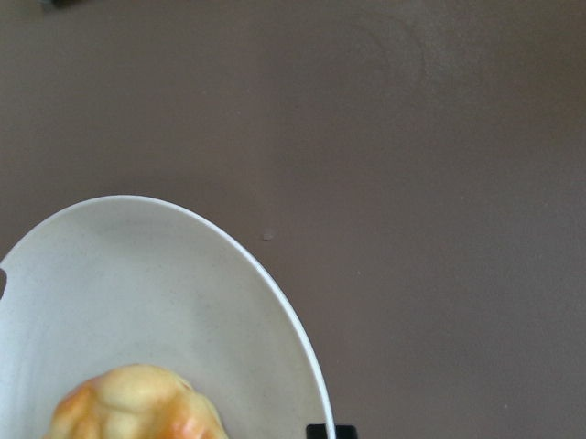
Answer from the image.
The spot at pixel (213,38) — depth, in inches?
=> 8.9 in
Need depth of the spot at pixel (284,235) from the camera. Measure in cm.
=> 20.3 cm
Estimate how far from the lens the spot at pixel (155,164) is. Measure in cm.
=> 22.7 cm
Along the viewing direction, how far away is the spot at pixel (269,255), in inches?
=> 8.0 in
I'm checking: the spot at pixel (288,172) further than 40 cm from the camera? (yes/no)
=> no
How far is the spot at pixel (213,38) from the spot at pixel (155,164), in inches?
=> 2.9 in
